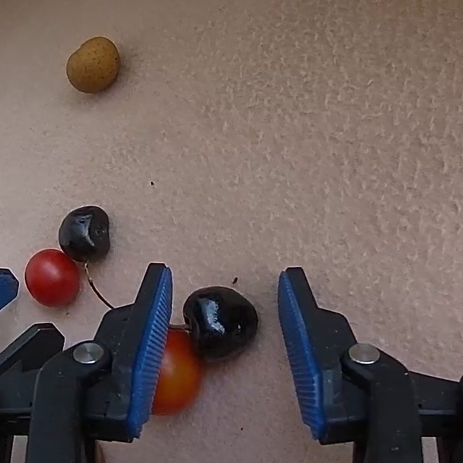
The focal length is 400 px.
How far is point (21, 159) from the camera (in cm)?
20.8
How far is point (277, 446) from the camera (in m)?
0.112
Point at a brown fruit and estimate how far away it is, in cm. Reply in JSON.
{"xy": [92, 69], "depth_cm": 17.6}
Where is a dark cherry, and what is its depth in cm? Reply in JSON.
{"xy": [222, 322], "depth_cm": 12.1}
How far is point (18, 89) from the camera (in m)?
0.227
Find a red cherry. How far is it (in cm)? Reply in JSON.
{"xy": [52, 275], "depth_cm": 15.8}
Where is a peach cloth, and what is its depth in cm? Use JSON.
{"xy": [446, 81], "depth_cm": 11.7}
